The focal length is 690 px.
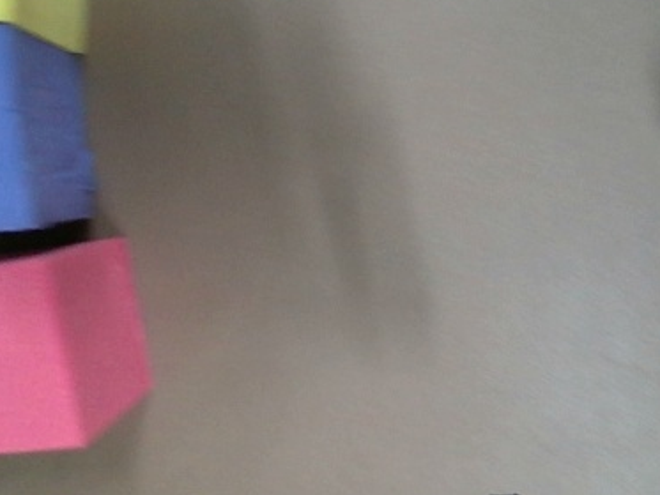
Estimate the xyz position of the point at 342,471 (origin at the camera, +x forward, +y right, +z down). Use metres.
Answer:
(0.262, 0.005, 0.086)

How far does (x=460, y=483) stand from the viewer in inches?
10.15

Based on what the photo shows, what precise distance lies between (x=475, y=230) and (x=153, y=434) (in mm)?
147

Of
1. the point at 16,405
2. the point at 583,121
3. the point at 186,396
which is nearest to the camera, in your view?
the point at 16,405

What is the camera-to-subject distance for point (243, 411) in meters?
0.264

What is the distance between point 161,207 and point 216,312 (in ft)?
0.147

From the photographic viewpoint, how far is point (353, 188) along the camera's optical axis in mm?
252

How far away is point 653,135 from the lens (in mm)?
240

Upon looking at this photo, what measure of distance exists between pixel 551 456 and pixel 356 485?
74 mm

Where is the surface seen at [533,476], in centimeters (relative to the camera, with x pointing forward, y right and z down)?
(25.5, 7.7, 8.6)

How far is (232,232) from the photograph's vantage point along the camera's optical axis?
0.848 feet

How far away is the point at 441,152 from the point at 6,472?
0.216 m

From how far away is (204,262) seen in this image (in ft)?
0.855

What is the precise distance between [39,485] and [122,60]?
0.566 ft

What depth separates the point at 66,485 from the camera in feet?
0.900

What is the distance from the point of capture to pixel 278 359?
261 mm

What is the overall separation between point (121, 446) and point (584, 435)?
0.179m

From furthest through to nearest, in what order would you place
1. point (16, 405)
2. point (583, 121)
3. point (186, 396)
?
point (186, 396) → point (583, 121) → point (16, 405)

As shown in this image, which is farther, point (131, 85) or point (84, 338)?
point (131, 85)

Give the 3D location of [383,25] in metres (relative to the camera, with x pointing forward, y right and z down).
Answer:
(0.247, 0.019, -0.080)

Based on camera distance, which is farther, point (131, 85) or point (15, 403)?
point (131, 85)

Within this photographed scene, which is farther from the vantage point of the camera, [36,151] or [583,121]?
[583,121]

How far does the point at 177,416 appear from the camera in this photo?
26.7 cm
